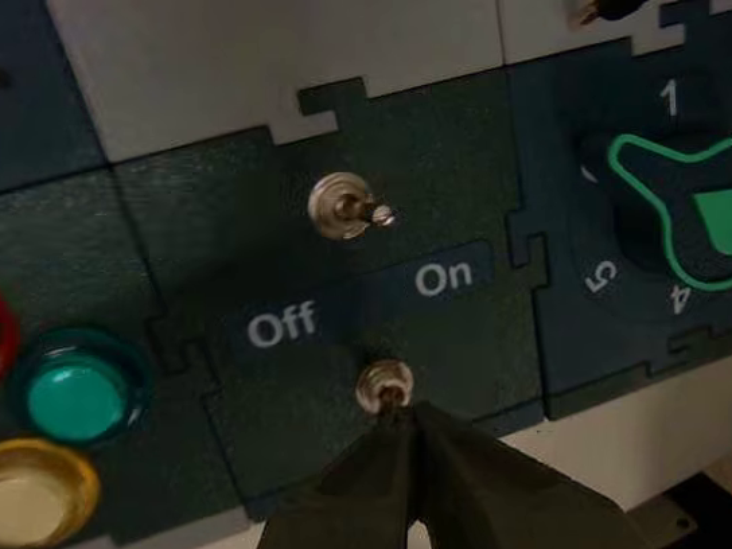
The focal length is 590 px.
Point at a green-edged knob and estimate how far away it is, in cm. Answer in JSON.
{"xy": [704, 209], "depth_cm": 15.3}
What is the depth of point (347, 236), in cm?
15.2
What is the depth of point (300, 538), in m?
0.075
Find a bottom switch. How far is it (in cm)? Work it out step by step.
Position in the image: (384, 386)
Endpoints: (355, 386), (413, 386)
Apparent size = 413 - 355 = 58 px
Physical size ~ 1.7 cm
Depth = focal length * physical size / apparent size = 590 * 1.7 / 58 = 17.3 cm
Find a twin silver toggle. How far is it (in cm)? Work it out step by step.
Position in the image: (349, 209)
Endpoints: (333, 172), (359, 235)
Apparent size = sqrt((359 - 333)**2 + (235 - 172)**2) = 68 px
Physical size ~ 1.7 cm
Depth = focal length * physical size / apparent size = 590 * 1.7 / 68 = 14.8 cm
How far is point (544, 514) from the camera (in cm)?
8.1
